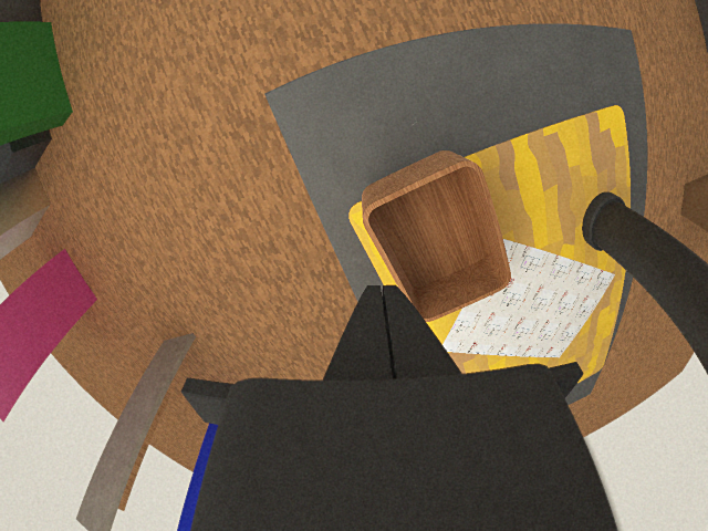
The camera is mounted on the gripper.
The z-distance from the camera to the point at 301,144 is 28 cm.
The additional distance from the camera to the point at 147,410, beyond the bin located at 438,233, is 71 cm.
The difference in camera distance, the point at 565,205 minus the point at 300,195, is -82 cm.
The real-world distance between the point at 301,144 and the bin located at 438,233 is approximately 19 cm.
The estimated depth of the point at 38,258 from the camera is 128 cm.
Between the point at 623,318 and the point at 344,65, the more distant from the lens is the point at 623,318.
